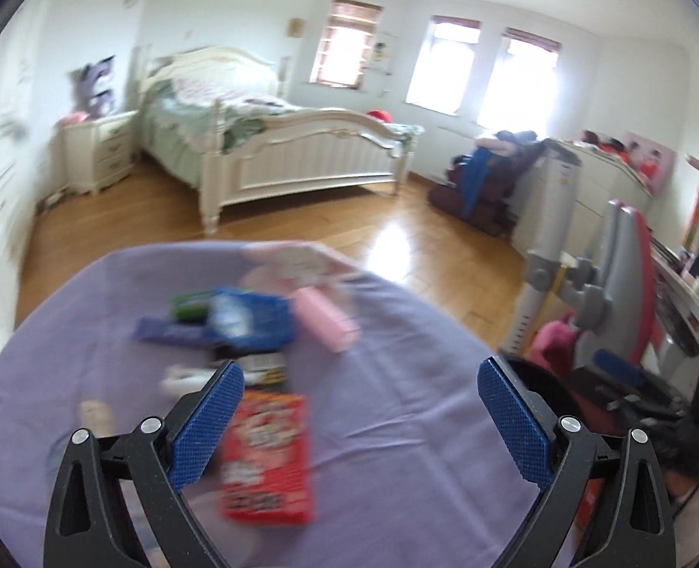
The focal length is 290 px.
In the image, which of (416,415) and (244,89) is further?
(244,89)

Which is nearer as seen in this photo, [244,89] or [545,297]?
[545,297]

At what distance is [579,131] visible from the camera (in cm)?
187.6

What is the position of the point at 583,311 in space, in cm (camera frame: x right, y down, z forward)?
(46.6, 5.5, 44.1)

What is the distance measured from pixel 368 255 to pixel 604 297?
1238 mm

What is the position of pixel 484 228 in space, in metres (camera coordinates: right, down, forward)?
(1.194, -0.491, 2.359)

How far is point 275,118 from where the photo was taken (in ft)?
4.35

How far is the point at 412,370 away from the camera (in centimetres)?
26.0

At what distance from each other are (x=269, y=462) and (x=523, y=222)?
2638 millimetres

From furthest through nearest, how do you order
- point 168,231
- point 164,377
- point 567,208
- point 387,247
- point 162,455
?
point 387,247
point 168,231
point 567,208
point 164,377
point 162,455

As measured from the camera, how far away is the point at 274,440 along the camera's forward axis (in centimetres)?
15.3

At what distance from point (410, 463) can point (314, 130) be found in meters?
1.75

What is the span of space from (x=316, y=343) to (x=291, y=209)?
1700 millimetres

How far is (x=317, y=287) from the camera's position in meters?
0.33

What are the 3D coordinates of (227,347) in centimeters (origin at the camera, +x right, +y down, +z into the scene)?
(-10.5, 5.4, 23.0)

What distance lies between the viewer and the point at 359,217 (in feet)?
6.50

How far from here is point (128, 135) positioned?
1.74 metres

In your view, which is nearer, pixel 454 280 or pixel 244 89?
pixel 454 280

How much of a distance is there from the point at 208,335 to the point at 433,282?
1.39 metres

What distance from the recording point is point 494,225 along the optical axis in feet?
7.68

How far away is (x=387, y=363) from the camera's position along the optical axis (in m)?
0.26

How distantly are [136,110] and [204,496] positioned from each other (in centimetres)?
330.9

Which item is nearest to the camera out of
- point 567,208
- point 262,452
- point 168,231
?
point 262,452
